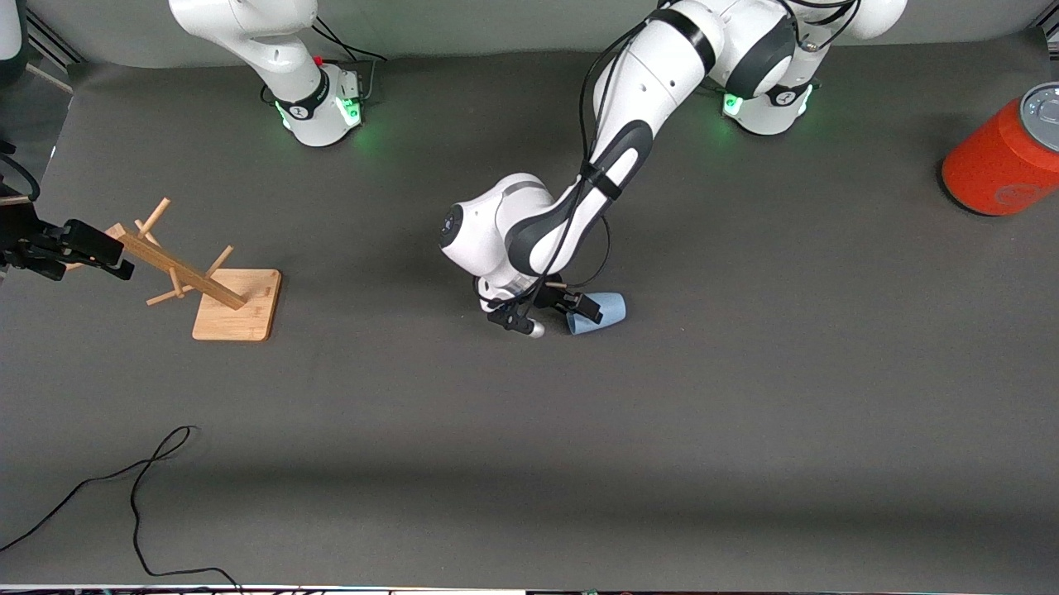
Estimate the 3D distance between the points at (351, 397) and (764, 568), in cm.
80.7
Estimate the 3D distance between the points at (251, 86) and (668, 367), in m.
1.20
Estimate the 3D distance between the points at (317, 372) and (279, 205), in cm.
41.1
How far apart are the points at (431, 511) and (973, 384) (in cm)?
103.4
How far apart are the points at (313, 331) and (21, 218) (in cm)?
59.2
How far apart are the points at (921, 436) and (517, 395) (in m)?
0.74
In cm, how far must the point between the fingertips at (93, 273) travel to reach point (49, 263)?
4.7
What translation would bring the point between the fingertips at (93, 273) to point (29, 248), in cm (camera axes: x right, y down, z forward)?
0.7, -2.3, -9.2
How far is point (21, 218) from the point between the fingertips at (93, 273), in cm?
13.3
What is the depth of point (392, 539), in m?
0.96
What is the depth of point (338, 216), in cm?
120.0
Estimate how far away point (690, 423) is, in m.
1.01
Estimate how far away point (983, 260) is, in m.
1.10
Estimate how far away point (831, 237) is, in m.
1.13
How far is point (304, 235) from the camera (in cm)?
118.7
